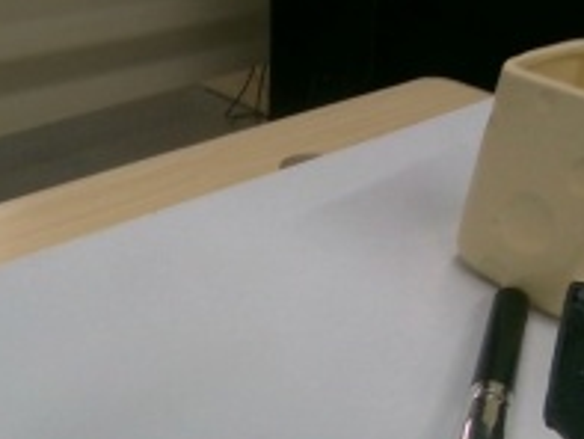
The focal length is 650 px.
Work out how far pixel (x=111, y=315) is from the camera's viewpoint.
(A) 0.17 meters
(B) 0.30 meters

B

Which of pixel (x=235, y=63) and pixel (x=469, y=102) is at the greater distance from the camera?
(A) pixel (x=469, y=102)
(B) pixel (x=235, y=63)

B

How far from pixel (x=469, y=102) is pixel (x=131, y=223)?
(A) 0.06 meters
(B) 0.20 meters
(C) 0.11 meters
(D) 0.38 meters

D

